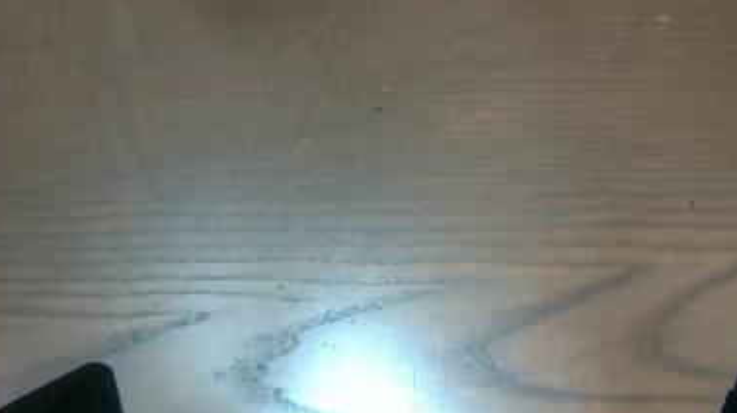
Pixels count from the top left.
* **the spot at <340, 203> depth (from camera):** 29.8 centimetres
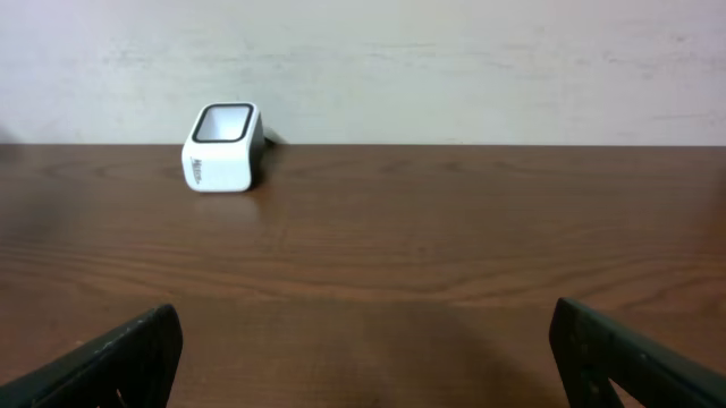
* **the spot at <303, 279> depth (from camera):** 34.0 centimetres
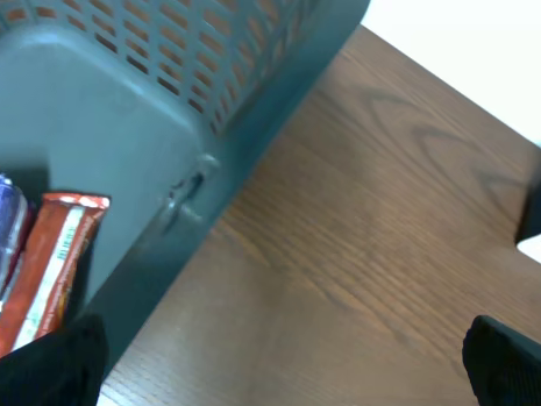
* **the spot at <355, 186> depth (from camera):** 44.9 centimetres
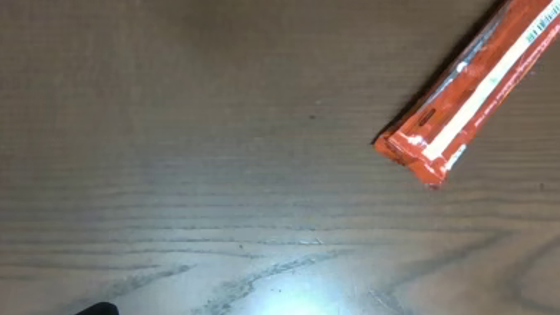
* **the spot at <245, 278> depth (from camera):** 30.2 centimetres
